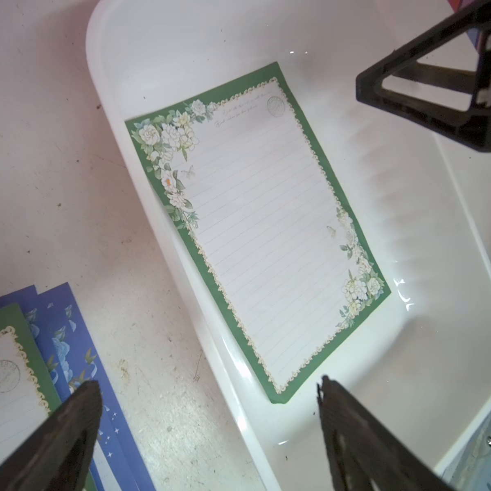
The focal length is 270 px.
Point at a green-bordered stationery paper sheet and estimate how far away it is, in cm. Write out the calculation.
Pixel: (240, 172)
Endpoints: (199, 94), (333, 350)
Apparent size = sqrt((333 - 199)^2 + (350 - 94)^2) = 289 px
Real size ≈ 24.8 cm
Distance = focal length * real size / apparent size = 270 * 24.8 / 289 = 23.2 cm
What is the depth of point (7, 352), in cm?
17.4
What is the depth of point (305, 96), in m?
0.28
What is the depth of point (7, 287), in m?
0.18
